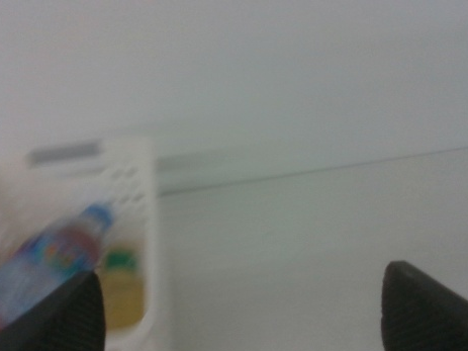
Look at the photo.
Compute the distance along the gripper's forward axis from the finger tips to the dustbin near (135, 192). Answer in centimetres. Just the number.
35.6
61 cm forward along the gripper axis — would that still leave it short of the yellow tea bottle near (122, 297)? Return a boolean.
false
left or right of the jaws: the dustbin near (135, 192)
left
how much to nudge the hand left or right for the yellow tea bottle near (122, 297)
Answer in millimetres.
104 to the left
